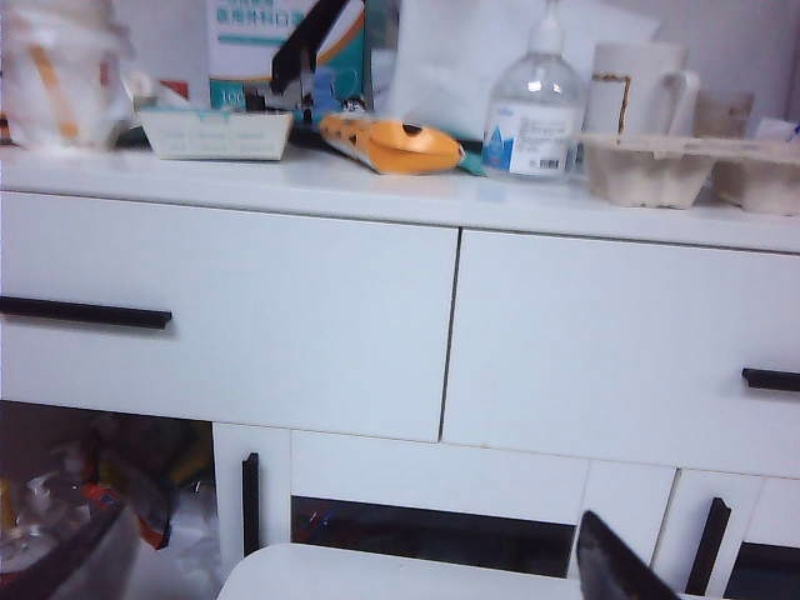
lateral gap from the gripper to the sanitiser bottle (cm; count right as positive): 11
remaining stroke from fingertips to the sanitiser bottle (cm): 43
